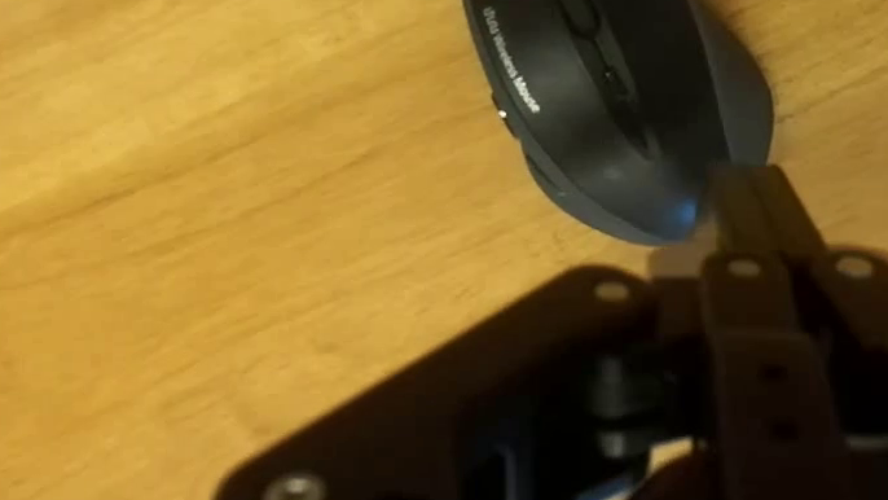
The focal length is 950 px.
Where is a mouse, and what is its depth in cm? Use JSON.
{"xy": [632, 100], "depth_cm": 24.7}
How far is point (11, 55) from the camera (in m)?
0.262
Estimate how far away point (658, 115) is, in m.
0.249
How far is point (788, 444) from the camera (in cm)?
8.6
